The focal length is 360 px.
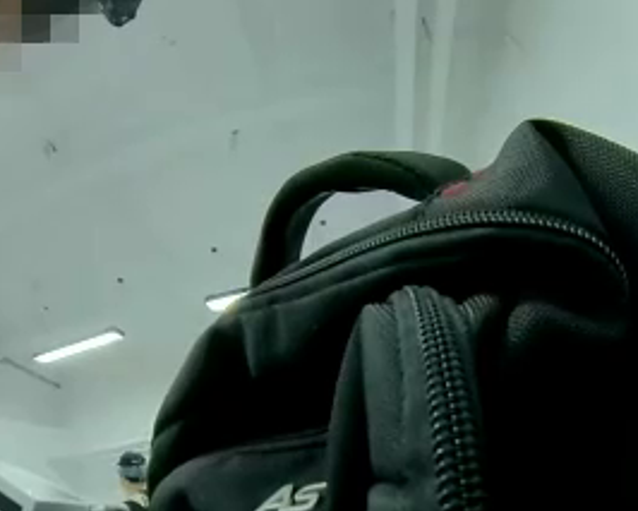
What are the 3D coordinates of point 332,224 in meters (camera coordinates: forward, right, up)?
(3.497, 0.116, 0.290)

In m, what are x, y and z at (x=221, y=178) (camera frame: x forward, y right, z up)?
(2.973, -0.752, 0.590)

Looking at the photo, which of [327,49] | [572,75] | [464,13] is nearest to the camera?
[572,75]

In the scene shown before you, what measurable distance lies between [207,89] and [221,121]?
0.244m

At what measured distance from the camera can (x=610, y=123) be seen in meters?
0.870

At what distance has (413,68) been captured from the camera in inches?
66.73

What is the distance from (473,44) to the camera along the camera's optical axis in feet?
6.133

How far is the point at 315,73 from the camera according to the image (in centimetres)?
232.8

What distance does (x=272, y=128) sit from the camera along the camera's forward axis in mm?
2653

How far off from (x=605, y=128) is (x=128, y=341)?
16.827 ft

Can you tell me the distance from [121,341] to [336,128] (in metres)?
3.708

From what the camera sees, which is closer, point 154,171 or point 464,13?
point 464,13

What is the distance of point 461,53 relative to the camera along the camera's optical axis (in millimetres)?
2003

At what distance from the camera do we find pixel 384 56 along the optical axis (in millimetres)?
2239

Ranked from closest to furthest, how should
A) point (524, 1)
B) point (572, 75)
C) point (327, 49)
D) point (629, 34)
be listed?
1. point (629, 34)
2. point (572, 75)
3. point (524, 1)
4. point (327, 49)

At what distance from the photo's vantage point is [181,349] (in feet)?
15.850

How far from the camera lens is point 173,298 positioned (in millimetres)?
4116

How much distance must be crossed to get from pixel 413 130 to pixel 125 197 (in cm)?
226.8

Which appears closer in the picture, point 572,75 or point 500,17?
point 572,75

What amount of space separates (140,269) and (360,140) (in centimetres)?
243.3

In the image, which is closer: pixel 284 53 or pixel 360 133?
pixel 284 53

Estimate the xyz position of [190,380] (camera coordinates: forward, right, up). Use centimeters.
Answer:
(17.2, -6.3, -5.6)

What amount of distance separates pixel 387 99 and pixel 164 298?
9.995 feet
